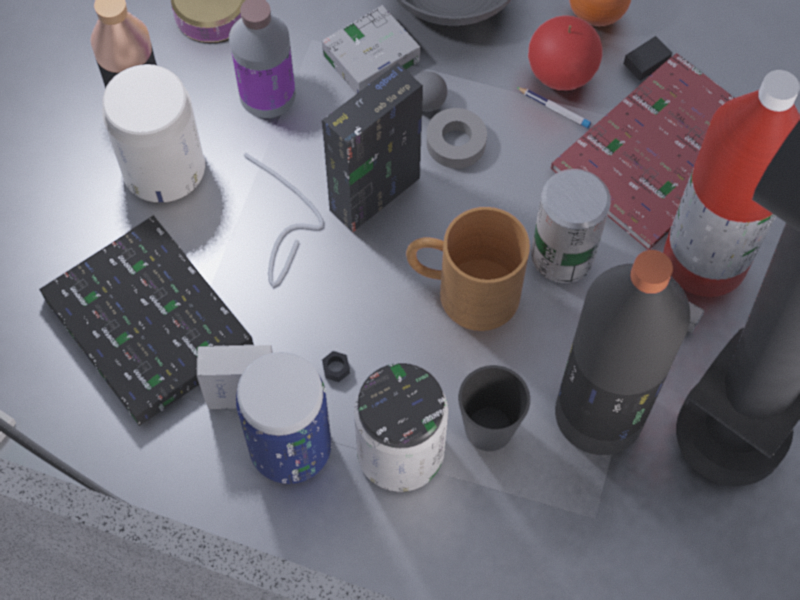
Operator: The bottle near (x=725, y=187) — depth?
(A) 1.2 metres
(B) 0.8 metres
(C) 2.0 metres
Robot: A
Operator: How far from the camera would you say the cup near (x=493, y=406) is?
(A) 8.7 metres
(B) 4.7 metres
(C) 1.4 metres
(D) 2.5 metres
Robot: C
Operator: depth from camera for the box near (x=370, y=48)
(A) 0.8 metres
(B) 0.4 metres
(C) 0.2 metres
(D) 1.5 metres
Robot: D
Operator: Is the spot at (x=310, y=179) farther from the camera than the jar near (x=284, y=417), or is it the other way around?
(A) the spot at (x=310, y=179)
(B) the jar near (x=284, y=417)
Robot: A
